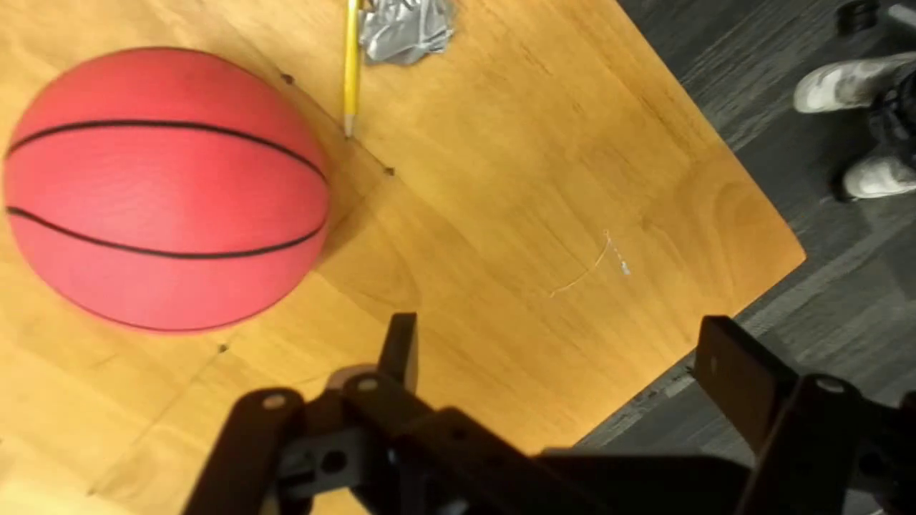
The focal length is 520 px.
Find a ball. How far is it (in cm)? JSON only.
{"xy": [167, 184], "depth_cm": 18.8}
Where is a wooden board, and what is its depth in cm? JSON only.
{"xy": [548, 144], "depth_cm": 29.6}
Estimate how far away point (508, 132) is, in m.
0.292
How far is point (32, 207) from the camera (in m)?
0.189
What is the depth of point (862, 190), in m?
1.163
